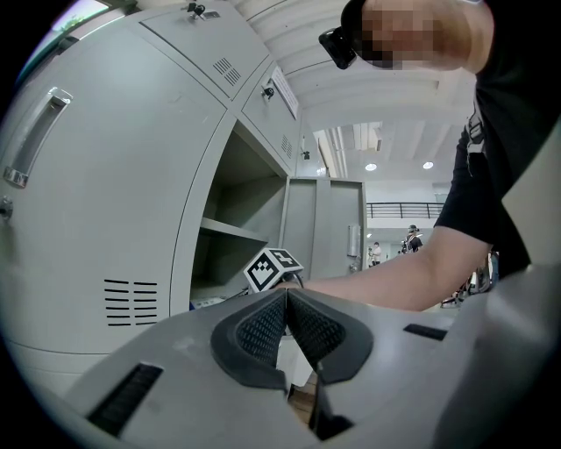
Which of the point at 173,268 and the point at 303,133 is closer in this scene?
the point at 173,268

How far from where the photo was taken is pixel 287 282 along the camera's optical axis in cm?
22.8

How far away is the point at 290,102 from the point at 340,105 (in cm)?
138.4

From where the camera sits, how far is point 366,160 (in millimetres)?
4931

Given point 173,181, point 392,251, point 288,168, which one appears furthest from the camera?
point 392,251

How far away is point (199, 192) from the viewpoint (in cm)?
17.7

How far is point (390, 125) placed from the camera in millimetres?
3040

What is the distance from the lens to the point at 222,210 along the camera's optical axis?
1.983 feet

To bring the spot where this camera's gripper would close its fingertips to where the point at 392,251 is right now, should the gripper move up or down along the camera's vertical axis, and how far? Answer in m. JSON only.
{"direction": "down", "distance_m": 1.157}

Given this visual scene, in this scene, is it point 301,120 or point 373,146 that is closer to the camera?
point 301,120

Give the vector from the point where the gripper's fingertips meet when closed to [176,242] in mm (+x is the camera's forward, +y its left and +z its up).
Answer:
(40, 150, 29)

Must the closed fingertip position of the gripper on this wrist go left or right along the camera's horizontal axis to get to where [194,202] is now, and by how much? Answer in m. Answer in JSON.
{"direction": "left", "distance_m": 0.136}

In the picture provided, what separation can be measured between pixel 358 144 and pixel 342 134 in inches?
33.88

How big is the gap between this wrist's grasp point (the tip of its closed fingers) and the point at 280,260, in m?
0.125

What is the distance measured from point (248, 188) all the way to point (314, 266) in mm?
408

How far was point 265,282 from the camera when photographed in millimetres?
214

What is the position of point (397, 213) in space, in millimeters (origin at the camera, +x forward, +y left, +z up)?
(4917, -5272, 483)

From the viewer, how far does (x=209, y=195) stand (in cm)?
58.5

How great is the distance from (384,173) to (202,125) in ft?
23.653

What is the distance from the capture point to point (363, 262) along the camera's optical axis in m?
0.333

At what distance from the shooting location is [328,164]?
5329 millimetres

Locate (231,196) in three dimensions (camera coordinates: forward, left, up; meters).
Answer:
(0.591, 0.235, 0.128)

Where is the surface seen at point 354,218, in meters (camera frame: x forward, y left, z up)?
(0.375, -0.221, 0.016)

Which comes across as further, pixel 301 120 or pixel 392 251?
pixel 392 251

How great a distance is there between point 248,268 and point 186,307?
125 mm

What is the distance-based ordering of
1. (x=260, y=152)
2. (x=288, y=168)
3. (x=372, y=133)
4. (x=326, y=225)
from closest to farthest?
(x=260, y=152)
(x=326, y=225)
(x=288, y=168)
(x=372, y=133)

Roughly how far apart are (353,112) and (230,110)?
5.630ft
